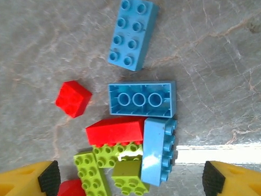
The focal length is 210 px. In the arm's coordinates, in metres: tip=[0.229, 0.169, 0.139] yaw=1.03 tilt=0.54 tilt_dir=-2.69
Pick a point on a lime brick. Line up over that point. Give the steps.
Lime brick: at (92, 175)
Spot straight below the gripper: (187, 109)
Error right in the image ≈ -0.108 m
Error up in the image ≈ -0.092 m
Image right, in the arm's axes = (cos(yaw), sin(yaw)) = (cos(1.03), sin(1.03)) = (0.515, 0.857)
Image up, in the arm's axes = (-sin(yaw), cos(yaw)) = (-0.857, 0.515)
Move = error right × image right + error up × image up = -0.108 × (0.515, 0.857) + (-0.092) × (-0.857, 0.515) = (0.023, -0.140) m
New position = tip + move = (0.229, 0.169) + (0.023, -0.140) = (0.252, 0.029) m
Distance to move = √(0.023² + (-0.140)²) = 0.142 m
Lined up before moving (within 0.02 m)? 0.142 ≥ 0.02, so no
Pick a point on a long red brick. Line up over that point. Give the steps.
Long red brick: at (114, 130)
Spot straight below the gripper: (187, 109)
Error right in the image ≈ -0.062 m
Error up in the image ≈ -0.021 m
Image right, in the arm's axes = (cos(yaw), sin(yaw)) = (cos(1.03), sin(1.03)) = (0.515, 0.857)
Image up, in the arm's axes = (-sin(yaw), cos(yaw)) = (-0.857, 0.515)
Move = error right × image right + error up × image up = -0.062 × (0.515, 0.857) + (-0.021) × (-0.857, 0.515) = (-0.014, -0.064) m
New position = tip + move = (0.229, 0.169) + (-0.014, -0.064) = (0.215, 0.105) m
Distance to move = √((-0.014)² + (-0.064)²) = 0.066 m
Lined up before moving (within 0.02 m)? 0.066 ≥ 0.02, so no
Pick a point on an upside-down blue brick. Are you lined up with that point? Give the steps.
Upside-down blue brick: at (141, 98)
Spot straight below the gripper: (187, 109)
Error right in the image ≈ -0.040 m
Error up in the image ≈ 0.011 m
Image right, in the arm's axes = (cos(yaw), sin(yaw)) = (cos(1.03), sin(1.03)) = (0.515, 0.857)
Image up, in the arm's axes = (-sin(yaw), cos(yaw)) = (-0.857, 0.515)
Move = error right × image right + error up × image up = -0.040 × (0.515, 0.857) + 0.011 × (-0.857, 0.515) = (-0.030, -0.029) m
New position = tip + move = (0.229, 0.169) + (-0.030, -0.029) = (0.199, 0.140) m
Distance to move = √((-0.030)² + (-0.029)²) = 0.042 m
Lined up (within 0.02 m)? 0.042 ≥ 0.02, so no
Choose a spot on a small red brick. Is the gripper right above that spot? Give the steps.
Small red brick: at (73, 98)
Spot straight below the gripper: (187, 109)
Error right in the image ≈ -0.123 m
Error up in the image ≈ 0.004 m
Image right, in the arm's axes = (cos(yaw), sin(yaw)) = (cos(1.03), sin(1.03)) = (0.515, 0.857)
Image up, in the arm's axes = (-sin(yaw), cos(yaw)) = (-0.857, 0.515)
Move = error right × image right + error up × image up = -0.123 × (0.515, 0.857) + 0.004 × (-0.857, 0.515) = (-0.067, -0.103) m
New position = tip + move = (0.229, 0.169) + (-0.067, -0.103) = (0.162, 0.066) m
Distance to move = √((-0.067)² + (-0.103)²) = 0.123 m
Lined up (within 0.02 m)? 0.123 ≥ 0.02, so no
